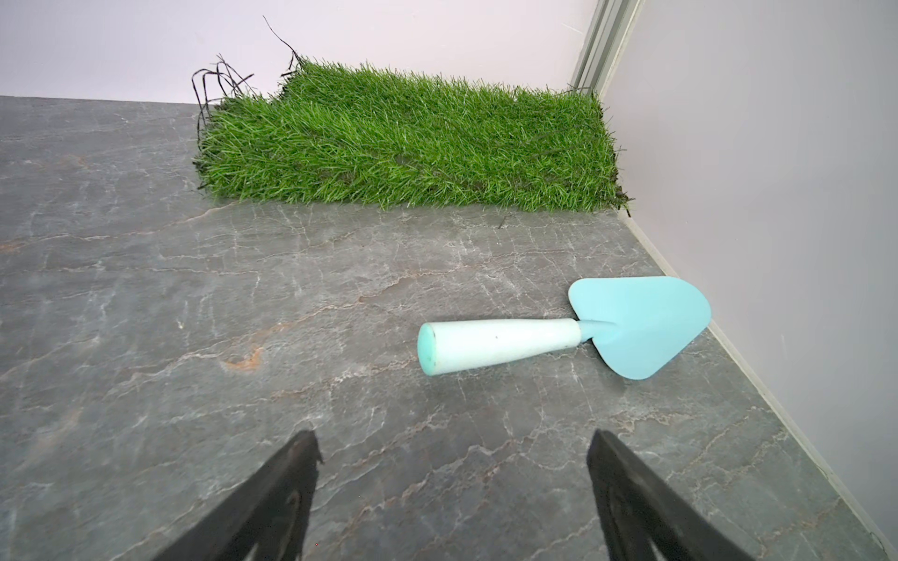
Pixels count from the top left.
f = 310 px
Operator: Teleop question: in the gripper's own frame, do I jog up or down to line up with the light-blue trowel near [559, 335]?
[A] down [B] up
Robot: [A] down
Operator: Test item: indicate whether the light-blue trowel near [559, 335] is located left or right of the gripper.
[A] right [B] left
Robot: [A] right
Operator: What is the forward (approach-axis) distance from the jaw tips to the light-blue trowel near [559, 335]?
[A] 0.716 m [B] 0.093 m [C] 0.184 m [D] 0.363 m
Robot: [B] 0.093 m
